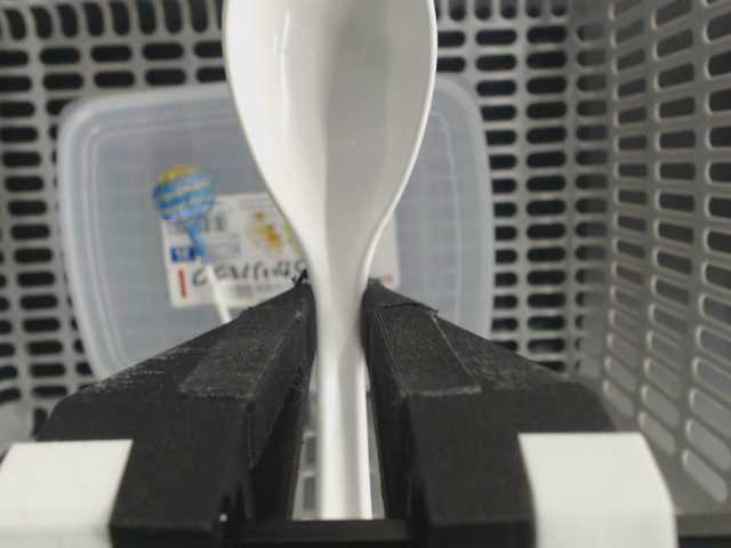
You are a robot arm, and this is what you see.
Question: What's the z-distance of the spot at pixel (114, 63) from the camera, in inches? Answer in JSON.
Answer: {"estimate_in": 14.8}

Question: I'd like the distance from the camera to the spot at pixel (591, 206). Give it in inches. Answer in JSON.
Answer: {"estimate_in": 16.8}

Question: Estimate how far the spot at pixel (46, 312) lies from the spot at pixel (591, 206) in the physical scene. Give it in inches. Answer in JSON.
Answer: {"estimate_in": 12.4}

